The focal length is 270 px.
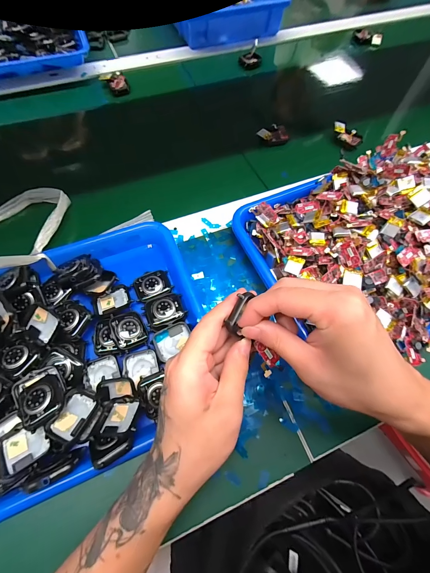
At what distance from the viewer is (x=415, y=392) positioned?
0.182 meters

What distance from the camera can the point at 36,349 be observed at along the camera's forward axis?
0.283 meters

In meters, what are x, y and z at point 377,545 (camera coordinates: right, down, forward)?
(0.194, 0.309, 0.317)

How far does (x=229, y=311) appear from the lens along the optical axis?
209mm

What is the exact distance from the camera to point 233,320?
207 mm

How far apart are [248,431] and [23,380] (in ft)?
0.769

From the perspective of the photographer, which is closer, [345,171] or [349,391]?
[349,391]

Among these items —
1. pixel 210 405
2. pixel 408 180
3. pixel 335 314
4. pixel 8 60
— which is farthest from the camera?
pixel 8 60

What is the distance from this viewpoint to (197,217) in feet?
1.289

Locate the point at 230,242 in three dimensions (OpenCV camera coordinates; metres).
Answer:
(0.022, -0.062, 0.376)

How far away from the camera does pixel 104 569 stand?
0.567ft

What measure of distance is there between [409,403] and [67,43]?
77.4cm

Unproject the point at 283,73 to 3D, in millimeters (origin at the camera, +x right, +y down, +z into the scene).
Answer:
(274, -849, 1058)

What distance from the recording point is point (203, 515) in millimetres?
249

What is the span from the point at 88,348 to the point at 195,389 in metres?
0.179

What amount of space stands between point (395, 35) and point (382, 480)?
128.3cm

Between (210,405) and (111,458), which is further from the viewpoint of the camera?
(111,458)

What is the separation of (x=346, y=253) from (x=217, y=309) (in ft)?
0.587

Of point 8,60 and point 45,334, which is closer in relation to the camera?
point 45,334

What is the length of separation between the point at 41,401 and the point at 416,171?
497 millimetres

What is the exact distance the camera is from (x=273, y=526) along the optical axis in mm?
318

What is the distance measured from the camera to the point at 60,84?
526mm

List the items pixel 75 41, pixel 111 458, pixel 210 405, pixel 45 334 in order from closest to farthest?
1. pixel 210 405
2. pixel 111 458
3. pixel 45 334
4. pixel 75 41
